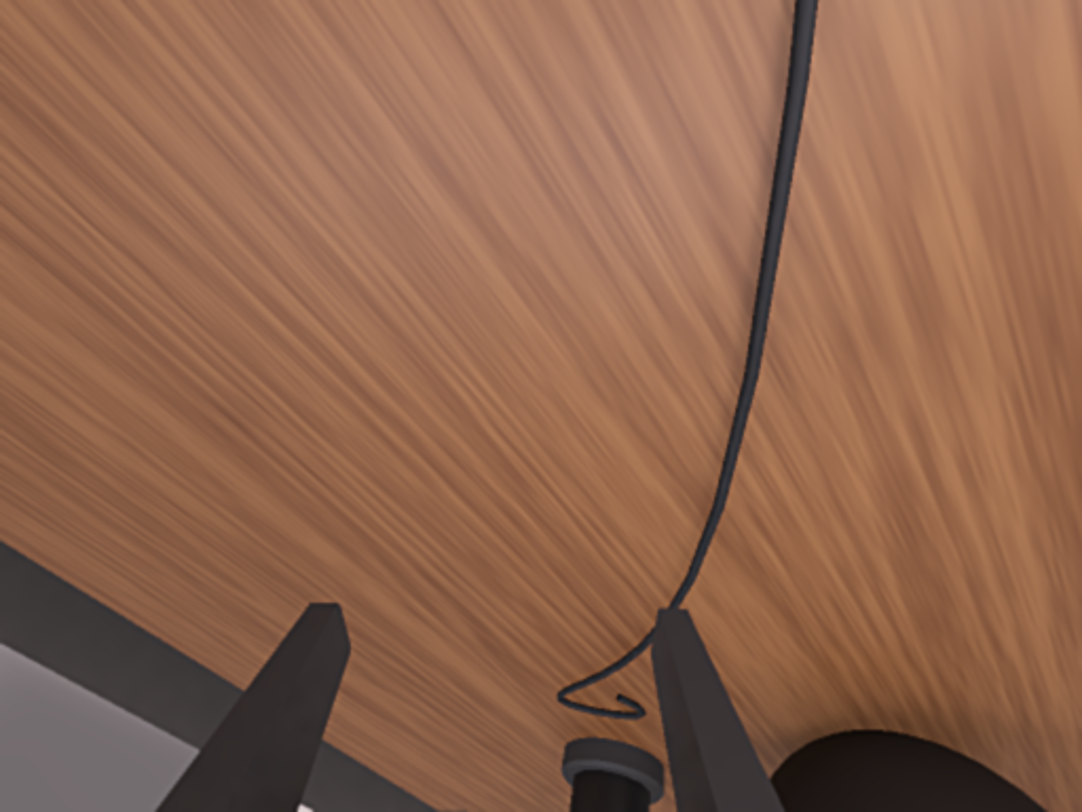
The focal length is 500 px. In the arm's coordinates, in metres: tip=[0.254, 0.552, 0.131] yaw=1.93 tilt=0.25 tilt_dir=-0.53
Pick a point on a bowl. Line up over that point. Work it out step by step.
Bowl: pixel (890, 777)
Spot straight below the gripper: (576, 364)
Gap right in the image ≈ 0.193 m
Gap up in the image ≈ -0.215 m
Image right, in the arm's axes = (cos(yaw), sin(yaw)) = (cos(1.93), sin(1.93)) = (-0.352, 0.936)
Image up, in the arm's axes = (-sin(yaw), cos(yaw)) = (-0.936, -0.352)
Move = gap right × image right + gap up × image up = 0.193 × (-0.352, 0.936) + (-0.215) × (-0.936, -0.352) = (0.133, 0.256) m
Target = tip + move = (0.254, 0.552) + (0.133, 0.256) = (0.387, 0.808) m
Length of the move = √(0.133² + 0.256²) = 0.288 m
Lined up already (within 0.02 m)? 0.288 ≥ 0.02, so no
